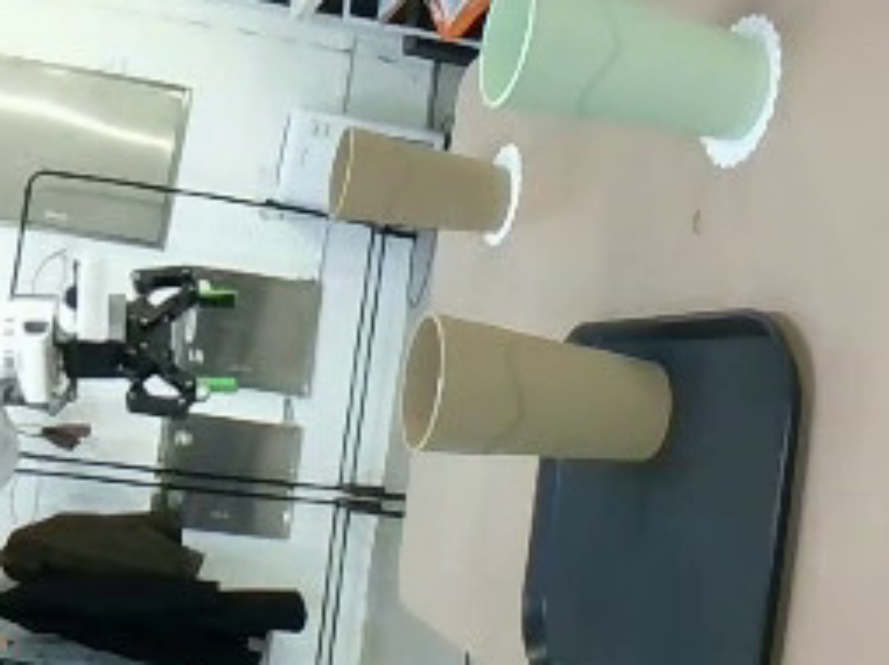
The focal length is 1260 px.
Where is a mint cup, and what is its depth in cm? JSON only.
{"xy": [614, 57], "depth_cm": 68.6}
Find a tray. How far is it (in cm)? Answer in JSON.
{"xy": [684, 540], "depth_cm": 76.0}
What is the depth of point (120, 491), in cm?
442.7
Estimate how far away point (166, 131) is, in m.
4.48
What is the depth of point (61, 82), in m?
4.37
